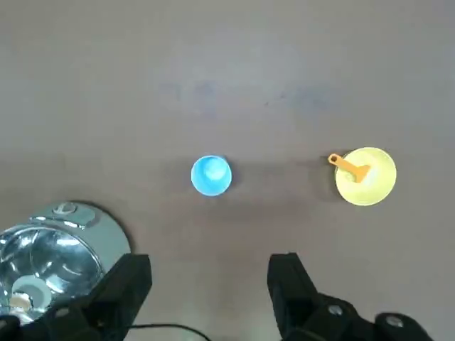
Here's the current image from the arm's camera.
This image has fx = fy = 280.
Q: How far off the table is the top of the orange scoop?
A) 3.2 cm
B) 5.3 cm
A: B
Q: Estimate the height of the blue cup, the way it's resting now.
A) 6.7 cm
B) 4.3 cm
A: A
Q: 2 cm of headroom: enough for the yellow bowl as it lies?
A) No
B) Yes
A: A
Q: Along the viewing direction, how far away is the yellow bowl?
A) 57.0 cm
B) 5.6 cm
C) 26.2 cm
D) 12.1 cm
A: A
